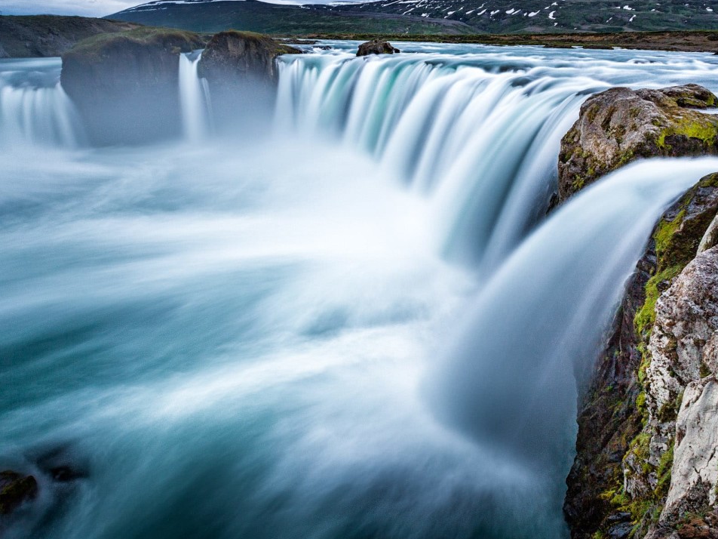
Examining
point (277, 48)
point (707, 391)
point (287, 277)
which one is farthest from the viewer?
point (277, 48)

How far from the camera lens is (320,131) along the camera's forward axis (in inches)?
850

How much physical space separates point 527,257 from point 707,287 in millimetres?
4320

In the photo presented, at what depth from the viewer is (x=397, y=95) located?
18117 millimetres

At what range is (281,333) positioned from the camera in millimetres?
8979

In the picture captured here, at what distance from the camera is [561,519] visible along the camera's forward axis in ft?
16.2

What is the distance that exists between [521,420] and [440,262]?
5.30 metres

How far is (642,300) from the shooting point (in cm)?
442

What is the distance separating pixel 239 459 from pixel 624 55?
92.2ft

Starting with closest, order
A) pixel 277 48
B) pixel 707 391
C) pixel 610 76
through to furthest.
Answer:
pixel 707 391, pixel 610 76, pixel 277 48

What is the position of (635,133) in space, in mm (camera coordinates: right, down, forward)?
(3681, -1803, 6419)

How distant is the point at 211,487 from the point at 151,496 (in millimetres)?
696

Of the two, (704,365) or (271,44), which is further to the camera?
(271,44)

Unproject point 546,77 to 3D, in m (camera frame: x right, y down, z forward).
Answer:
(5.21, -5.34, 13.44)

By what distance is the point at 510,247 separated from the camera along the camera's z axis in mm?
8994

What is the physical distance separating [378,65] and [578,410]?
1860 cm

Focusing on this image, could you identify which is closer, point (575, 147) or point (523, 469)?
point (523, 469)

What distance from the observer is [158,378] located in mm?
7824

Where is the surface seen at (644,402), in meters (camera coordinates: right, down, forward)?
(2.25, 1.05, 3.81)

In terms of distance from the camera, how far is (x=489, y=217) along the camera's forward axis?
1016 centimetres

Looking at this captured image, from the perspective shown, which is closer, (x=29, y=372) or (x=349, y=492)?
(x=349, y=492)

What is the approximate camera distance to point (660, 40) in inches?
1536

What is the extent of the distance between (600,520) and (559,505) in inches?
46.1
